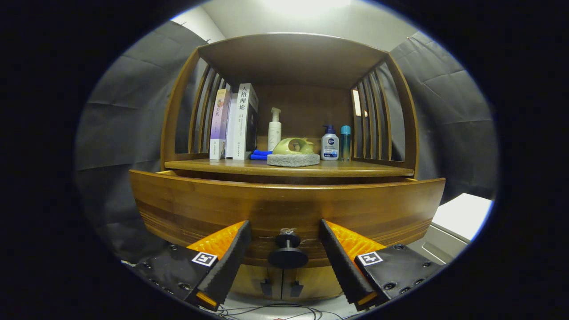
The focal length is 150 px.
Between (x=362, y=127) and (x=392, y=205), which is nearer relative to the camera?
(x=392, y=205)

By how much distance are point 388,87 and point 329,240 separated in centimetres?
46.4

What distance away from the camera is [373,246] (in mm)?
82

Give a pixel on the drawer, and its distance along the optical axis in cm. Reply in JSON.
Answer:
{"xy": [284, 204], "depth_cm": 14.8}

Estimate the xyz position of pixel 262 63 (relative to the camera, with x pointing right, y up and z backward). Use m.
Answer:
(-0.085, 0.391, -0.361)

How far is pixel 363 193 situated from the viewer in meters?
0.148

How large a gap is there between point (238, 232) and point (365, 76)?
2.052 ft

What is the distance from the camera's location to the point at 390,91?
0.947 ft

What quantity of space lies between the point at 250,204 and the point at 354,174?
168 millimetres

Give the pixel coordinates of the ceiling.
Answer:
(306,3)

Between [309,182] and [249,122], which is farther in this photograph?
[249,122]

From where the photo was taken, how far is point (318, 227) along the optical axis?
152 millimetres

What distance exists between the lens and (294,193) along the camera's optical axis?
147 millimetres

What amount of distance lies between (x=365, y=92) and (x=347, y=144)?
9.75 inches

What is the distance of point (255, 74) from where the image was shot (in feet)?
1.444

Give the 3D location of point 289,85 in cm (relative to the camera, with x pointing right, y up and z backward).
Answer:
(0.7, 40.3, -54.2)

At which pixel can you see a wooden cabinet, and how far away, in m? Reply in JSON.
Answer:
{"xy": [289, 58], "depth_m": 0.332}

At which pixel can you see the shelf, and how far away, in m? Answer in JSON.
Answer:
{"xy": [289, 172], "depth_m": 0.223}

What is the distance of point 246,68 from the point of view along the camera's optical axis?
38.6 cm

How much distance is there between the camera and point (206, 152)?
1.318 ft
